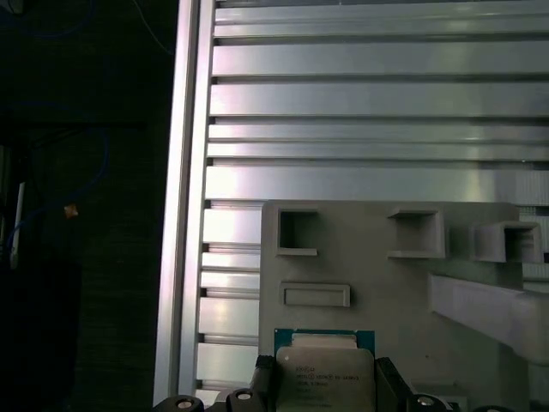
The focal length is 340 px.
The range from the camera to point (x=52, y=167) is 1.214m.
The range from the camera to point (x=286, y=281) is 0.291m.
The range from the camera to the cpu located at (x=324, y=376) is 0.123m.
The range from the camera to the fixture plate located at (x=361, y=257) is 0.288m.
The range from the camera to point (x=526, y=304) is 0.149m.
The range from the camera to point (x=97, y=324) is 1.147m.
